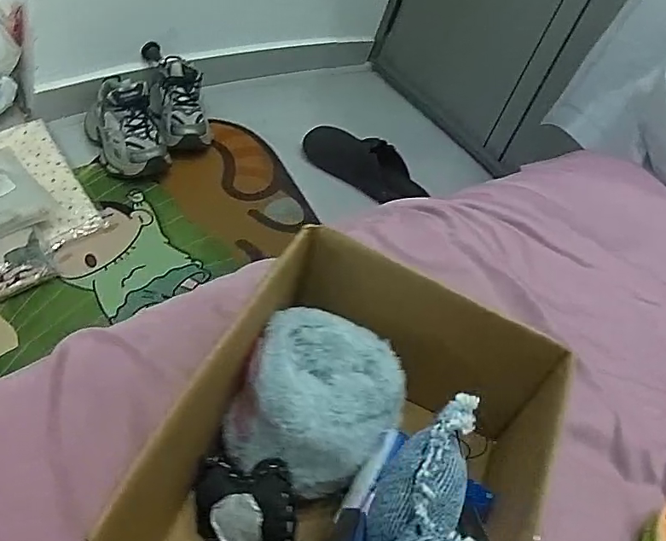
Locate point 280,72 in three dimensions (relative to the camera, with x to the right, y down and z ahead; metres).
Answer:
(-0.138, -0.492, 1.526)

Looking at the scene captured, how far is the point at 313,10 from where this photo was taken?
146.1cm

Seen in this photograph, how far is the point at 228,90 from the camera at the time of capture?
56.13 inches

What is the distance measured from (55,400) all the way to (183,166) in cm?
91.8

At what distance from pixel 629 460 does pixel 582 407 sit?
48 mm

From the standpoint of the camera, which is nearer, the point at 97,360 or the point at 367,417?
the point at 367,417

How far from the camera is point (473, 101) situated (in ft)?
4.796

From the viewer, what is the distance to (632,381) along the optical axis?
42.7 cm

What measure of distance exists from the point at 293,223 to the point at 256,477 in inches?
35.12

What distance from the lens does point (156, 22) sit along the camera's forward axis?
1.232 metres

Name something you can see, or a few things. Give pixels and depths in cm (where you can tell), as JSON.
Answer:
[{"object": "fluffy rolled blue towel", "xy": [324, 392], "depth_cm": 27.7}, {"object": "frayed blue knitted cloth", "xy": [422, 520], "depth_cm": 12.2}, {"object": "open cardboard box", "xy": [188, 439]}]

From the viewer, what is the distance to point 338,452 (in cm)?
27.4

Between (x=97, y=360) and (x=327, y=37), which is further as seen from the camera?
(x=327, y=37)

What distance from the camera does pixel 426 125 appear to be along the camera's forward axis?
153.6 cm

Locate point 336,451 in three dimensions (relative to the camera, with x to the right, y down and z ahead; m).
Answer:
(0.001, 0.080, 0.273)

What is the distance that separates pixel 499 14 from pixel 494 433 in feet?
4.047

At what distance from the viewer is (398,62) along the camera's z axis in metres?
1.625

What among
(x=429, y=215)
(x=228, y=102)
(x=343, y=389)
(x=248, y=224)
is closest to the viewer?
(x=343, y=389)
